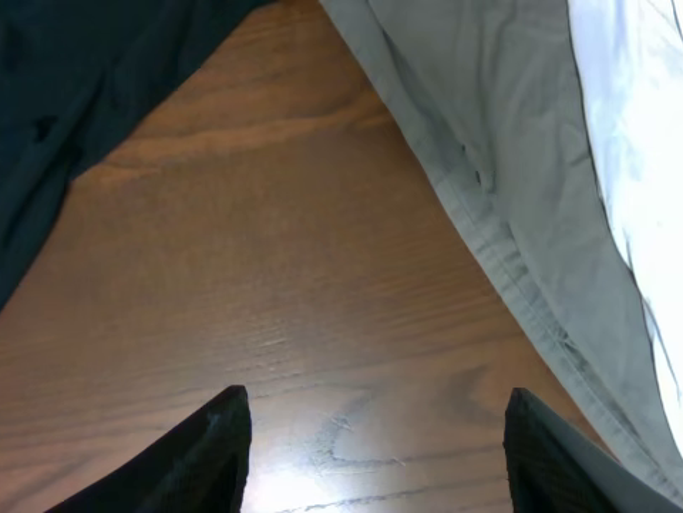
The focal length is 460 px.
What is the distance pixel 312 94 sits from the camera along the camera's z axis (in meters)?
0.326

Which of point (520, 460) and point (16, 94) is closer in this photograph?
point (520, 460)

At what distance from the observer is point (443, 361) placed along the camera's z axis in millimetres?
310

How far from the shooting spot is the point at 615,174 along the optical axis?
0.296m

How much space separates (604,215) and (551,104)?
8.5 centimetres

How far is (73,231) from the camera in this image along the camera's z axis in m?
0.330

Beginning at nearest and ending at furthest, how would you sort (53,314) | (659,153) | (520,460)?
(520,460) → (659,153) → (53,314)

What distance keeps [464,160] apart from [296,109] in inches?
4.82

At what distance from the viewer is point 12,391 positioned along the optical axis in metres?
0.327

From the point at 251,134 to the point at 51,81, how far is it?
0.473 feet

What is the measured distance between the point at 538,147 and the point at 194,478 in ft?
1.000

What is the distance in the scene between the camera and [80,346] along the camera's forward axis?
32.5 cm

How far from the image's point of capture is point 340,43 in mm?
326

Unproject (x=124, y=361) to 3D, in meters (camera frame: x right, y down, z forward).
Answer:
(-0.145, 0.071, 0.323)

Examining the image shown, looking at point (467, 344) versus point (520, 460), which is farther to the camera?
point (467, 344)

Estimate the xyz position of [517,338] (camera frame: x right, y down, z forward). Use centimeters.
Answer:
(12.1, 5.6, 30.8)

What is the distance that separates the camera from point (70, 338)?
32.6 centimetres

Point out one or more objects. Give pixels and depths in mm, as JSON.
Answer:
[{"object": "khaki cloth", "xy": [498, 170], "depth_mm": 309}, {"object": "white cloth", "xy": [680, 143], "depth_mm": 291}]
